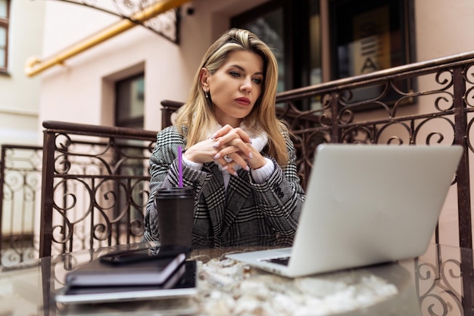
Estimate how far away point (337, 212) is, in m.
0.597
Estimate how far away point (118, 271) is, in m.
0.516
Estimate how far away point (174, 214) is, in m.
0.817
